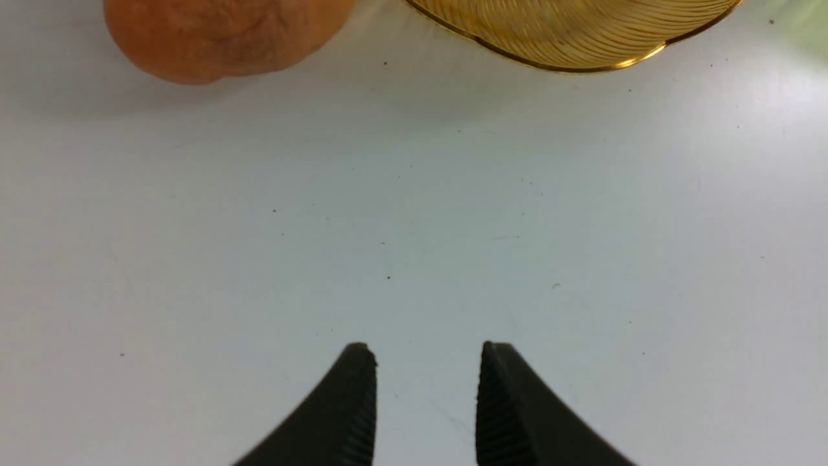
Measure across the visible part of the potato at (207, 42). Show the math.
Real size ≈ 7.7 cm
Opposite edges: (114, 42), (326, 42)
Size in pixels = 326 - 114 = 212 px
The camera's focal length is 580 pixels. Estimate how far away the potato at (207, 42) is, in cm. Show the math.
Depth = focal length * real size / size in pixels = 580 * 7.7 / 212 = 21.1 cm
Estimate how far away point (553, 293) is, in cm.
29.8
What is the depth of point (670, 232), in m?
0.319
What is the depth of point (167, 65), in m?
0.218
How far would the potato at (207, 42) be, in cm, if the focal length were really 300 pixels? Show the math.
Depth = focal length * real size / size in pixels = 300 * 7.7 / 212 = 10.9 cm
